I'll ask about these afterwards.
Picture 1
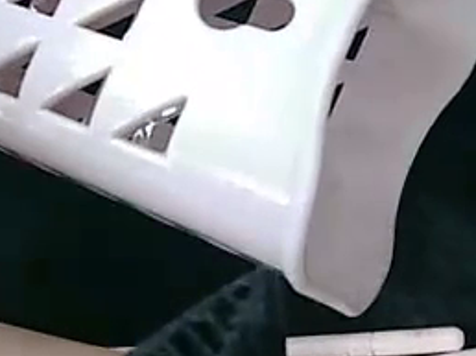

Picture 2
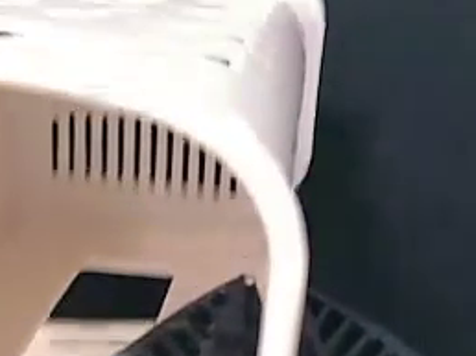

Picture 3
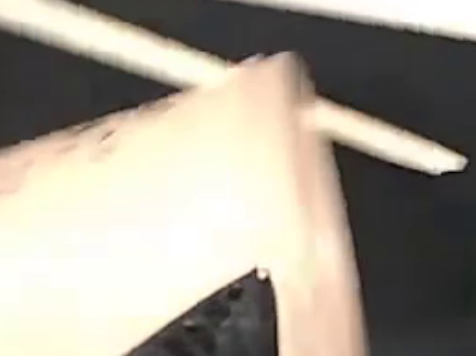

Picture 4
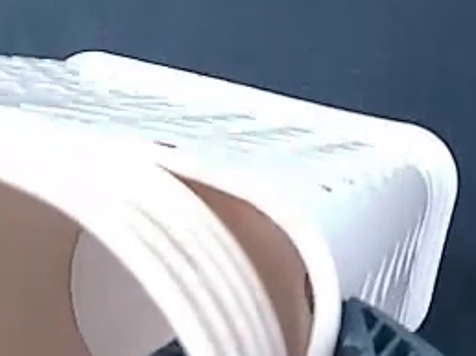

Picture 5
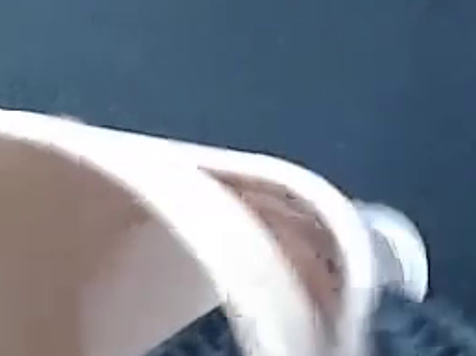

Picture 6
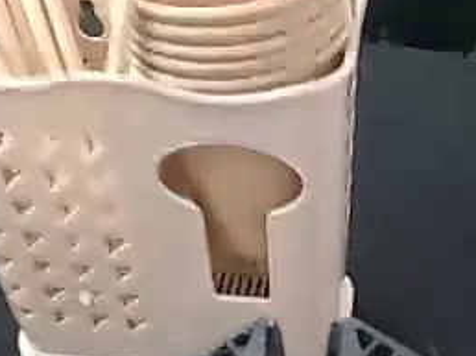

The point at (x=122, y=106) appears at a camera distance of 25 cm.
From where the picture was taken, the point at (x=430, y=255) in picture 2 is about 24 cm away.
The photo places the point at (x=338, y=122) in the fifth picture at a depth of 34 cm.
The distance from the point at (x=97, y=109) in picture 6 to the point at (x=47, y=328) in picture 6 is 13 cm.
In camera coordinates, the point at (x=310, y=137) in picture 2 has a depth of 24 cm.
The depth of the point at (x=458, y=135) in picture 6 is 42 cm.
